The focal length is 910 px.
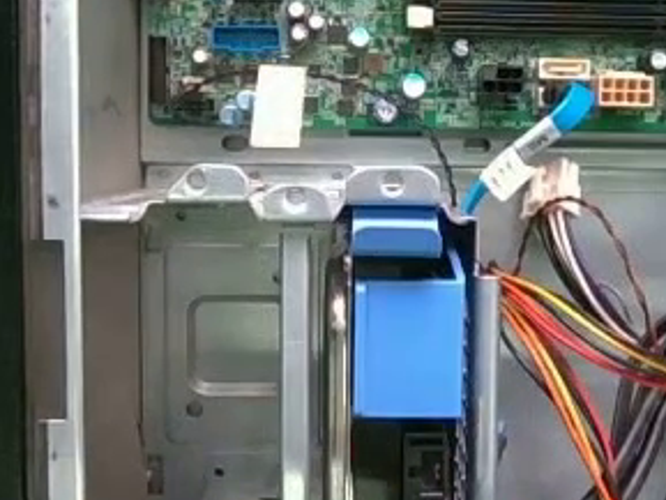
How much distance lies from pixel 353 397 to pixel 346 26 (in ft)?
0.54

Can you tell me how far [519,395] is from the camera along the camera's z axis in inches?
12.98

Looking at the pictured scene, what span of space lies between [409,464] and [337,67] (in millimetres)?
163

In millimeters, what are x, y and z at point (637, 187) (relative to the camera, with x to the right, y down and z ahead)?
(108, -22, 318)

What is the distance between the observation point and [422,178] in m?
0.17

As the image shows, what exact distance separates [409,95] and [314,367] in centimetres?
14.5

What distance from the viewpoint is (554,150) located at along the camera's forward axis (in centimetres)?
31.6

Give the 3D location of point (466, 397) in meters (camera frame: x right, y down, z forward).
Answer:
(0.027, 0.029, 0.180)

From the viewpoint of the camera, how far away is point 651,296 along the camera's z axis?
1.061 ft

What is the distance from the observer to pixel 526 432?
0.33 metres

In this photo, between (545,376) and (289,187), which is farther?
(545,376)

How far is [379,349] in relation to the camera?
0.568 ft

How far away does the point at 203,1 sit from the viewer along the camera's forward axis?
0.30 m

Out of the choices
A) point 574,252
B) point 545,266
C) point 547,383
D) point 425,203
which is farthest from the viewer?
point 545,266

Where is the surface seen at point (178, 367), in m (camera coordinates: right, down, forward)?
(-0.055, 0.042, 0.332)

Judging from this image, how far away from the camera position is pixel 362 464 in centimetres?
18.0

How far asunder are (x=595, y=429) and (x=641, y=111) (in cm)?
11.3

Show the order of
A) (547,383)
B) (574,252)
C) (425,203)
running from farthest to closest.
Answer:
1. (574,252)
2. (547,383)
3. (425,203)

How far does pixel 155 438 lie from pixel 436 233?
19.9 centimetres

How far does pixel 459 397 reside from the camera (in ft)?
0.57

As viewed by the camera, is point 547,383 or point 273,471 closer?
point 547,383

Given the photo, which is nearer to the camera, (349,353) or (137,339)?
(349,353)

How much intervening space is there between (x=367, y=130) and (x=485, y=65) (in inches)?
1.78
